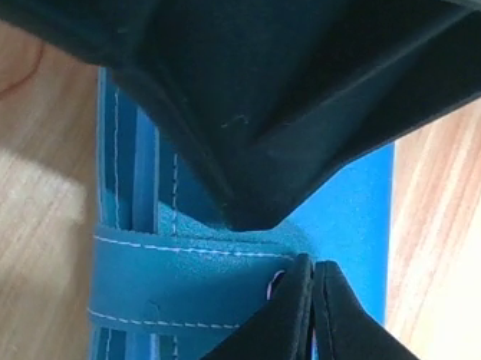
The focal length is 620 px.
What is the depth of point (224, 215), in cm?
12.3
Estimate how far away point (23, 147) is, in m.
0.135
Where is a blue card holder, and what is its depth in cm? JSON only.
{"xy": [183, 271], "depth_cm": 13.1}
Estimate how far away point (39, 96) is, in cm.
13.6
